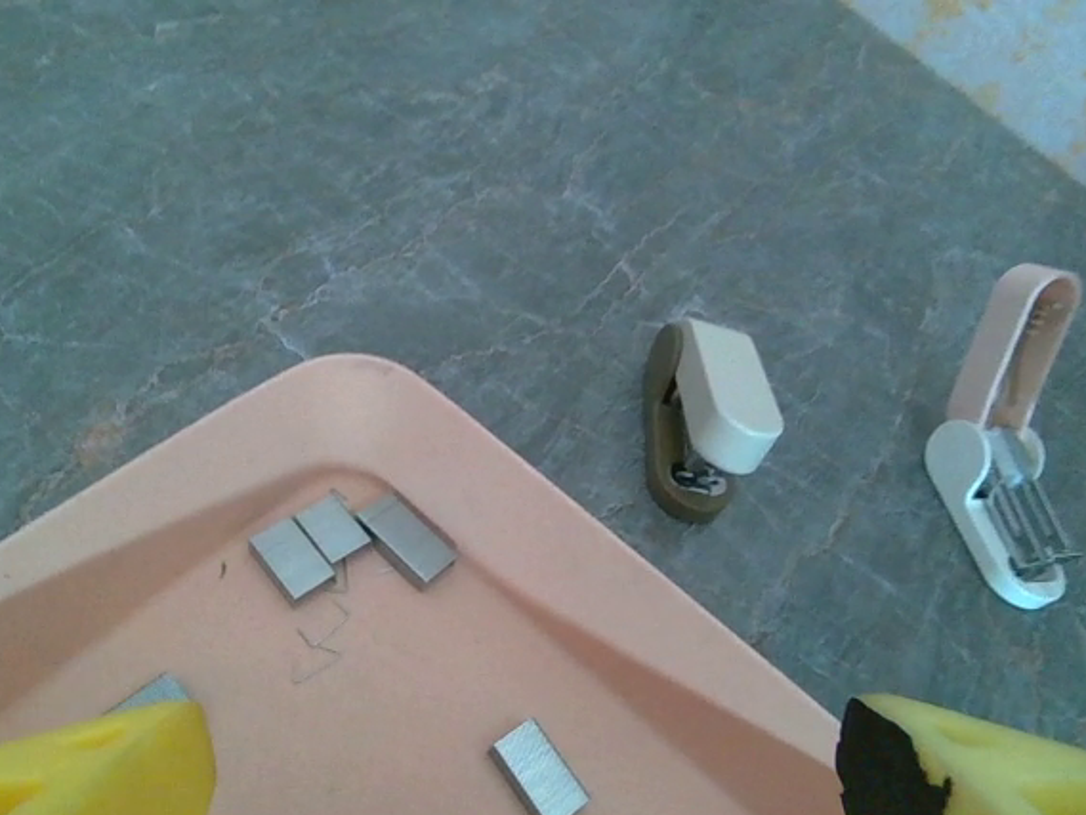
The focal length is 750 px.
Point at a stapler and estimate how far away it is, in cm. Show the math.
Position in the image: (983, 457)
Edges: (999, 594), (1004, 275)
Apparent span = √((1004 - 999)² + (594 - 275)²) = 319 px
Physical span ≈ 10.6 cm
Distance = focal length × physical span / apparent span = 750 × 10.6 / 319 = 24.9 cm
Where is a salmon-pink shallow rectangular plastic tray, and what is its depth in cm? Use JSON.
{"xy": [363, 802], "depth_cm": 16.5}
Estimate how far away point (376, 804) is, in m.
0.165
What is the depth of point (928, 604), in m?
0.241
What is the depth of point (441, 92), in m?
0.336
